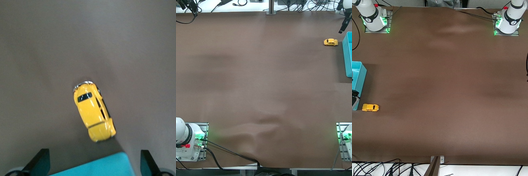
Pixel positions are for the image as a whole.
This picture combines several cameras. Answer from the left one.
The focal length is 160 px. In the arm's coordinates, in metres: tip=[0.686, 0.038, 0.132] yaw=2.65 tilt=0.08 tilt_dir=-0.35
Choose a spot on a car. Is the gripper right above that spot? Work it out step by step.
Car: pixel (94, 116)
Going straight down, the gripper lands at: (104, 125)
Error right in the image: about -0.016 m
Error up in the image: about 0.015 m
Image right, in the arm's axes = (cos(yaw), sin(yaw)) = (cos(2.65), sin(2.65)) = (-0.882, 0.472)
Image up, in the arm's axes = (-sin(yaw), cos(yaw)) = (-0.472, -0.882)
Move = error right * image right + error up * image up = -0.016 * (-0.882, 0.472) + 0.015 * (-0.472, -0.882) = (0.007, -0.021) m
New position = tip + move = (0.686, 0.038) + (0.007, -0.021) = (0.693, 0.017) m
Distance to move = sqrt(0.007^2 + (-0.021)^2) = 0.022 m
Lined up (within 0.02 m)? 0.022 >= 0.02, so no
